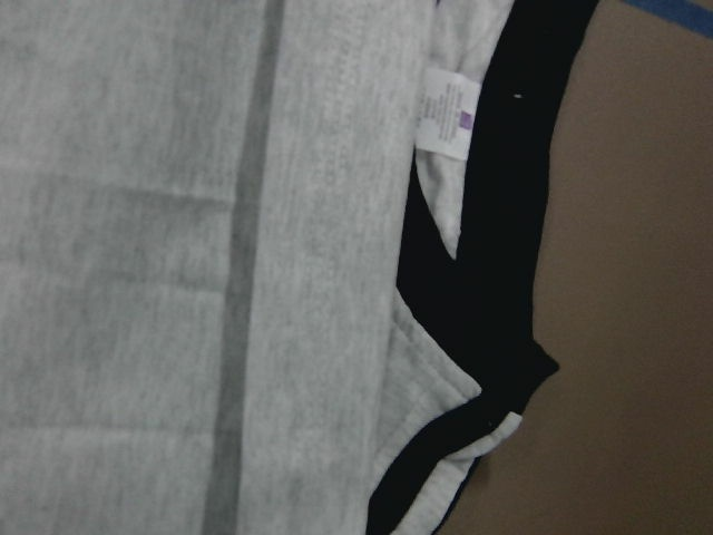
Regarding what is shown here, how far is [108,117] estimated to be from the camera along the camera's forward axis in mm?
128

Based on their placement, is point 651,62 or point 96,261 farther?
point 651,62

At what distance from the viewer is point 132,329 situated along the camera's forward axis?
0.447ft

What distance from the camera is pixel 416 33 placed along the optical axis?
0.486 ft

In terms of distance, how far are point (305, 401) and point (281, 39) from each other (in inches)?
3.95

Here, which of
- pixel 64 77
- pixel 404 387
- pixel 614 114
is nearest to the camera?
pixel 64 77

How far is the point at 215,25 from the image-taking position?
13.6cm

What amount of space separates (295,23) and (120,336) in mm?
96

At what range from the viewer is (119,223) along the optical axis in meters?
0.131

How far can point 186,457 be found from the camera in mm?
139

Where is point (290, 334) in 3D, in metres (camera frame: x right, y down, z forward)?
(-0.019, 0.019, 0.143)

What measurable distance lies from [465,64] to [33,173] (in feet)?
0.403

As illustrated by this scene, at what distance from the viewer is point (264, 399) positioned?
142 mm

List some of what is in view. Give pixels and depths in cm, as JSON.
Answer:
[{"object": "small white label", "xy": [446, 112], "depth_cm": 15.7}]

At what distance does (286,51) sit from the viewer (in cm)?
14.1

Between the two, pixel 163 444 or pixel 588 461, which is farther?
pixel 588 461

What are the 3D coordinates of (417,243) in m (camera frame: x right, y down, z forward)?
(0.018, -0.007, 0.156)

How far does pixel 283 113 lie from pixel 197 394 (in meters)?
0.080
